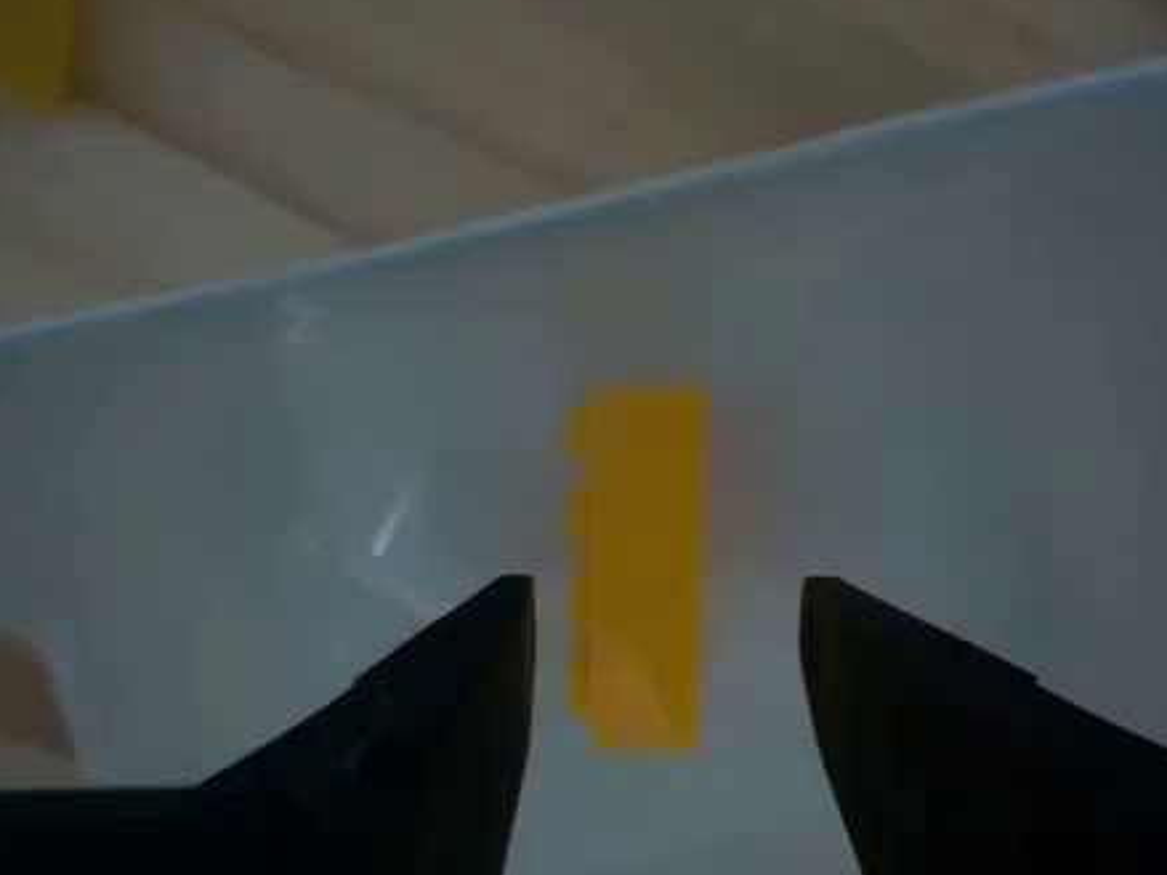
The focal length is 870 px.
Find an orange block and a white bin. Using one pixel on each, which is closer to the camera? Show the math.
Orange block: at (639, 567), depth ≈ 14.9 cm
White bin: at (1008, 357), depth ≈ 17.6 cm
Comparison: 14.9 < 17.6
Closer: orange block
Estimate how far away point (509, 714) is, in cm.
8.9
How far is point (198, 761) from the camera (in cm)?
19.9
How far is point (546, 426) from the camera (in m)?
0.184
